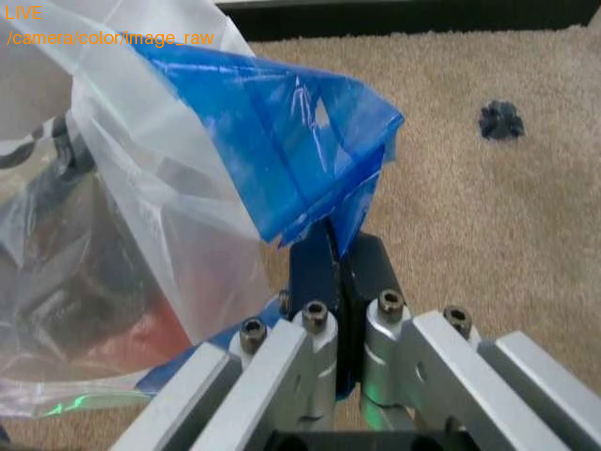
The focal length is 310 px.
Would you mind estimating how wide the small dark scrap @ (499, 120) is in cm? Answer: about 6 centimetres
